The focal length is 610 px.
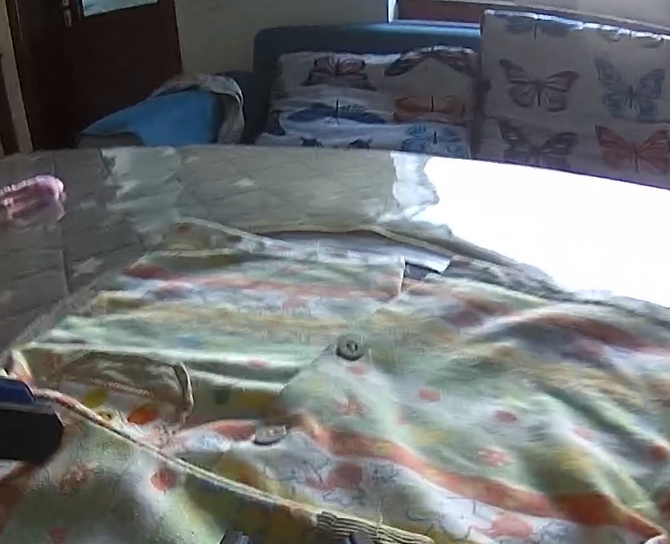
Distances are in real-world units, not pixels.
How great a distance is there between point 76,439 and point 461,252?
26.0 cm

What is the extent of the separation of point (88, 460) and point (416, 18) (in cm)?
211.0

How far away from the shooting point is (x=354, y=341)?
282mm

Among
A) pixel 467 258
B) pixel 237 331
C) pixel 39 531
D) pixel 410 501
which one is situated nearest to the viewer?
pixel 39 531

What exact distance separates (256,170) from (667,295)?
35.9cm

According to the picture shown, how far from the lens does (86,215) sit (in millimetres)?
477

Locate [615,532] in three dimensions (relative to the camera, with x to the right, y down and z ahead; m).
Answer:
(0.091, 0.078, 0.167)

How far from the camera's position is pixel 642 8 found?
2.074 m

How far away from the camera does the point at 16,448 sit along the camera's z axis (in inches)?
6.66

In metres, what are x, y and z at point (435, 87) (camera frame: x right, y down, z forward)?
(0.290, -0.540, 1.700)

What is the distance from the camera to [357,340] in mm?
286

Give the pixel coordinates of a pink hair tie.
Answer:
(34, 191)

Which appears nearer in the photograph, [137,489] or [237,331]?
[137,489]

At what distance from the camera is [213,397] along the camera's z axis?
25.1 centimetres

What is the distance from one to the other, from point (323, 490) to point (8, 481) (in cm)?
11.2

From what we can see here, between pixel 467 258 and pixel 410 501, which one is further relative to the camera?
pixel 467 258

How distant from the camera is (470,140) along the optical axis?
1.694 m

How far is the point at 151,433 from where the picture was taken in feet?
0.758
